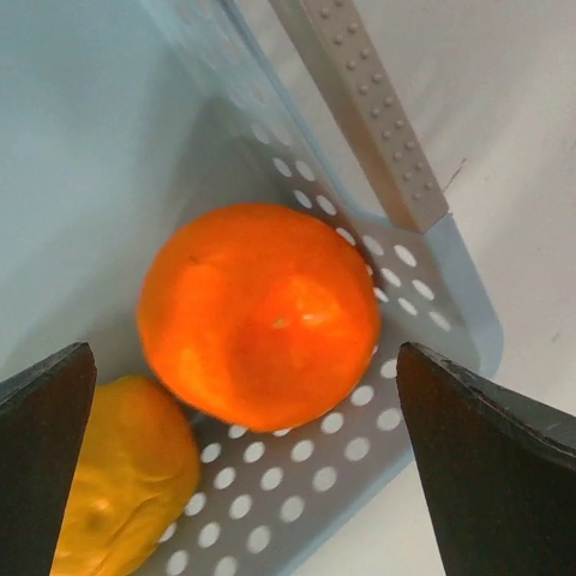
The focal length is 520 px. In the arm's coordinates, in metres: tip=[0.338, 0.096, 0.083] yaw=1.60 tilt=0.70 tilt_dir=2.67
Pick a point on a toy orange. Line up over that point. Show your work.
Toy orange: at (258, 317)
Where the gripper would land: (232, 337)
Offset right in the image ≈ 0.009 m
Offset up in the image ≈ 0.006 m
Image right, in the arm's axes = (cos(yaw), sin(yaw)) = (cos(1.60), sin(1.60)) = (-0.029, 1.000)
Image up, in the arm's axes = (-sin(yaw), cos(yaw)) = (-1.000, -0.029)
Move = offset right * image right + offset up * image up = 0.009 * (-0.029, 1.000) + 0.006 * (-1.000, -0.029) = (-0.006, 0.009) m
New position = tip + move = (0.338, 0.096) + (-0.006, 0.009) = (0.332, 0.105) m
Distance to move = sqrt((-0.006)^2 + 0.009^2) = 0.011 m
Lined up to begin with (within 0.02 m)? 0.011 < 0.02, so yes
